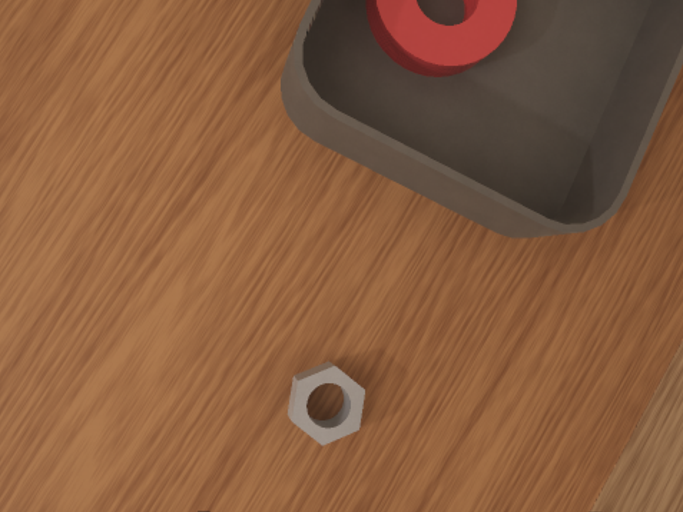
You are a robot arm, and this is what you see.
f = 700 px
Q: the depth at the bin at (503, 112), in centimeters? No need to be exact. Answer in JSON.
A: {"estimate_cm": 36}
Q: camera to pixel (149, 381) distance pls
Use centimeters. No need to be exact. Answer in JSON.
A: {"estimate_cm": 32}
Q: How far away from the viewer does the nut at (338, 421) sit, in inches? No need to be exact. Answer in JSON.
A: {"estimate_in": 13}
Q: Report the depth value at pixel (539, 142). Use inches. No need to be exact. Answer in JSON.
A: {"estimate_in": 14}
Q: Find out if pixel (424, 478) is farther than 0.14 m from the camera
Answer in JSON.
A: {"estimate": true}
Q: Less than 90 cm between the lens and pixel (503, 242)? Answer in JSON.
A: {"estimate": true}
